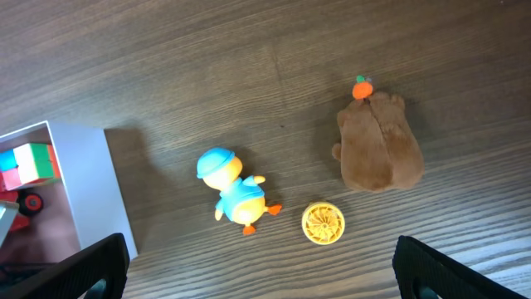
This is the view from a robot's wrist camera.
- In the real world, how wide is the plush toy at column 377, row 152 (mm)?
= 96
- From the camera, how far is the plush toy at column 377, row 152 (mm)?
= 264
